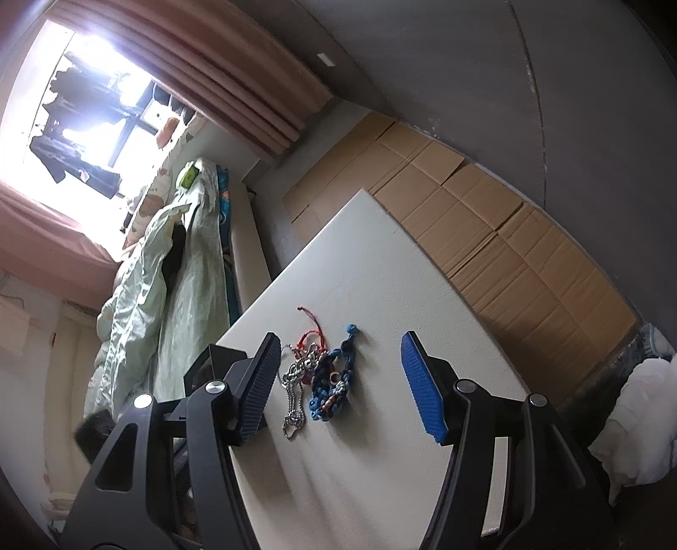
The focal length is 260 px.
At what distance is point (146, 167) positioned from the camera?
1829 millimetres

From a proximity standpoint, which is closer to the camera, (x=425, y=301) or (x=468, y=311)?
(x=468, y=311)

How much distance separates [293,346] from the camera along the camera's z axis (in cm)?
29.3

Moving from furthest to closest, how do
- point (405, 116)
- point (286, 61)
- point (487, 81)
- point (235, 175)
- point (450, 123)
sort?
point (235, 175), point (286, 61), point (405, 116), point (450, 123), point (487, 81)

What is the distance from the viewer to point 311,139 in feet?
4.724

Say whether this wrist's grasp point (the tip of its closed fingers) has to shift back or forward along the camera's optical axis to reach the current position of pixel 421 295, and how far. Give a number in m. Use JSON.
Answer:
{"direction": "forward", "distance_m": 0.086}

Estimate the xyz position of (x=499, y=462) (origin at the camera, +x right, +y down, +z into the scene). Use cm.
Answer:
(11.6, 13.8, 12.2)

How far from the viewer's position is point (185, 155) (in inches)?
53.01

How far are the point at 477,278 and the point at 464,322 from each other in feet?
1.622

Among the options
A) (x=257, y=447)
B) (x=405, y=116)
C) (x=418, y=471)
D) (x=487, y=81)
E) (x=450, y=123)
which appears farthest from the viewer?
(x=405, y=116)

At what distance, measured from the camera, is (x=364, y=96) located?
1.054 m

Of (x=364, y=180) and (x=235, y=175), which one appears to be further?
(x=235, y=175)

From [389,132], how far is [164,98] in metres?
1.549

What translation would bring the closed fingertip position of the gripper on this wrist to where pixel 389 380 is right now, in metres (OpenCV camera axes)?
(0.042, 0.057, 0.078)

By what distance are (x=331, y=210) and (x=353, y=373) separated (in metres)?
0.911

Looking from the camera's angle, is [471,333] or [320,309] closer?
[471,333]

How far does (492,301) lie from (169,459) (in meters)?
0.662

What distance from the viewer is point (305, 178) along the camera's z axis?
51.47 inches

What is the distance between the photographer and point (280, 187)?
1445mm

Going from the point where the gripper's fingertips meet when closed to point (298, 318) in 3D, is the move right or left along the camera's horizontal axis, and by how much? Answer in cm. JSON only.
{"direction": "left", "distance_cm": 4.9}

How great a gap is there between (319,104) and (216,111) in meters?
0.626

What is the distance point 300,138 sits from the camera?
1.540m

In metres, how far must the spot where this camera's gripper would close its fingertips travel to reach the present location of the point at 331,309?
0.148

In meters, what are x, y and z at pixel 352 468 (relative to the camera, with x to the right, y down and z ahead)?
(0.012, 0.183, 0.191)

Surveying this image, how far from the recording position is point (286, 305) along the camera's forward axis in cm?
32.6

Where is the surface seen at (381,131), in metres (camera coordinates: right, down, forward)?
(0.193, -0.641, 1.061)

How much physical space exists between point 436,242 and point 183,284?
29.67 inches
